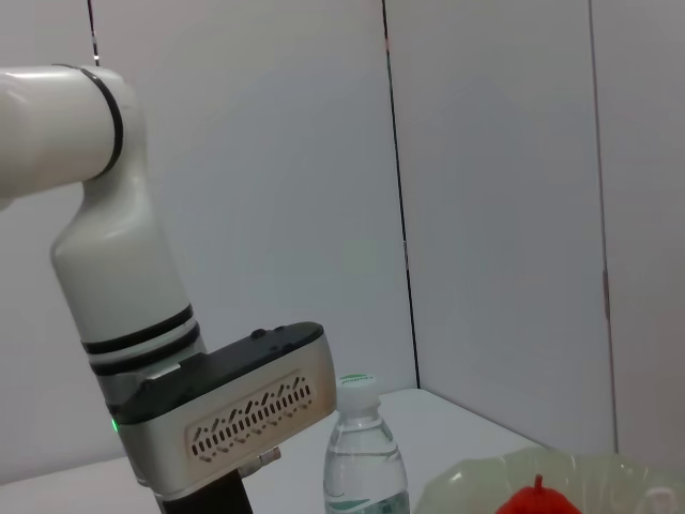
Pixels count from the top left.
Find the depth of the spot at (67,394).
83.1 centimetres
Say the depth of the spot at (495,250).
78.3 centimetres
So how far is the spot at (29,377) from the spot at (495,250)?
59.6 centimetres
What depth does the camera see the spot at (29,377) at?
81.4 centimetres
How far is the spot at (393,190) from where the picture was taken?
97.7 centimetres
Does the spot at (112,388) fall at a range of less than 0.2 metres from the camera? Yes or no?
no
